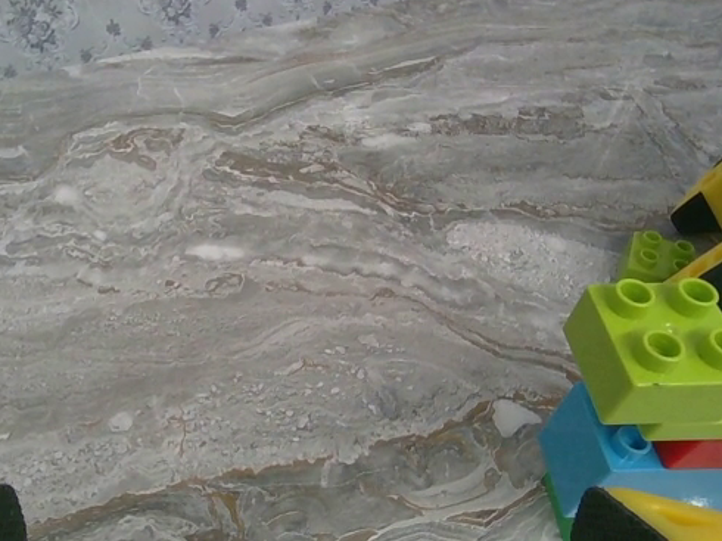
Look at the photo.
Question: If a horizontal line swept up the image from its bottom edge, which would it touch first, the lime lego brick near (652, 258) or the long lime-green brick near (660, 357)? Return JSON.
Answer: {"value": "the long lime-green brick"}

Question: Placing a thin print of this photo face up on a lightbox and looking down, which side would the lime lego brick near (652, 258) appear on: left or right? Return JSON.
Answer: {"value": "right"}

